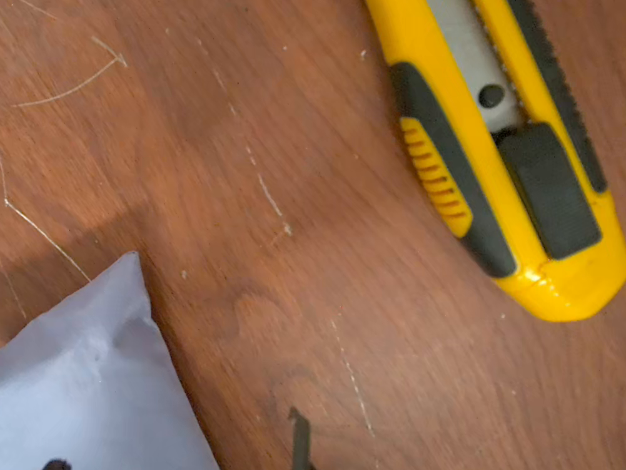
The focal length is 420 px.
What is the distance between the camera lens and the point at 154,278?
5.71 inches

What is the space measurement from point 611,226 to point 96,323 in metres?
0.150

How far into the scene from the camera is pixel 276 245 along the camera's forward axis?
0.147 metres

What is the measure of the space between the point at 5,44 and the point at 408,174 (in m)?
0.140

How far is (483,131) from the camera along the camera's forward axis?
125mm

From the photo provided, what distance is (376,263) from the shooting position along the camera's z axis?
0.492ft

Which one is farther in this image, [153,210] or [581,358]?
[581,358]

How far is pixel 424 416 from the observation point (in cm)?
16.7

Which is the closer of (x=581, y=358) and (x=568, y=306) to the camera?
(x=568, y=306)

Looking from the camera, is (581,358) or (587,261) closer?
(587,261)

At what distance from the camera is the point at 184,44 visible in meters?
0.131

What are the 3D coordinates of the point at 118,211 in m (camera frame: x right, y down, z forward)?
(-0.069, -0.008, 0.139)

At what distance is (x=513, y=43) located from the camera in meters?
0.124

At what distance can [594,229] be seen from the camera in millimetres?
131

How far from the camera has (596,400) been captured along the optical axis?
0.170 meters

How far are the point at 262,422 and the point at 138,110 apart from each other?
117mm

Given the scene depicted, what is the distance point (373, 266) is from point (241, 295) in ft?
0.147

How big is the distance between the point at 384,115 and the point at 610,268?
0.224 ft

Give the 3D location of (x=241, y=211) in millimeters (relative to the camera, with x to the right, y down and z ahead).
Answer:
(-25, -7, 143)

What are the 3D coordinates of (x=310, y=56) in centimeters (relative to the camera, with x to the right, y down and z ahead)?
(-0.2, -5.0, 13.5)

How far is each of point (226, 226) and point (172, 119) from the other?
39mm
